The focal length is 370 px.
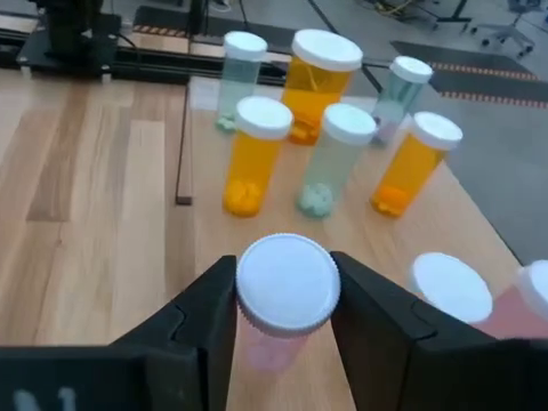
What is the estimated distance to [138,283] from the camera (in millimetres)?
322

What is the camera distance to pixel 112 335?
28.5 cm

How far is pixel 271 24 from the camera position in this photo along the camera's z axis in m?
3.138

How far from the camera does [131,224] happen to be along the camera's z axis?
0.366 meters

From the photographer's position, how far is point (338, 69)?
232 millimetres

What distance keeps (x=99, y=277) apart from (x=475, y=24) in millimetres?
5146

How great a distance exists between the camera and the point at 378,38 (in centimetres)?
351.8

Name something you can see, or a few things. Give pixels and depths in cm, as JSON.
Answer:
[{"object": "shelf board", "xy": [376, 247], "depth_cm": 21.8}, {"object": "white cap", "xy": [288, 283], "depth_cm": 9.3}]

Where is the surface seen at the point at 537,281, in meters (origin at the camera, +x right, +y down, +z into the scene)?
(0.094, 0.027, 0.139)

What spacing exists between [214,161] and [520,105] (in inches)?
142.50

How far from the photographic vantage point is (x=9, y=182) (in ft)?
1.190

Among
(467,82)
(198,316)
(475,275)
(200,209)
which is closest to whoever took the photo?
(198,316)

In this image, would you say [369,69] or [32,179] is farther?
[369,69]

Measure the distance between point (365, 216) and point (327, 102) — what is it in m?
0.080

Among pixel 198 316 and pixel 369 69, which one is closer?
pixel 198 316

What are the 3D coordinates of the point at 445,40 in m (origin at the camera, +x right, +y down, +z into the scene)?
(1.738, -1.679, 3.892)

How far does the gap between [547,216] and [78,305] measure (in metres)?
2.420

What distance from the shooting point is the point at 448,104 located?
2.811 meters
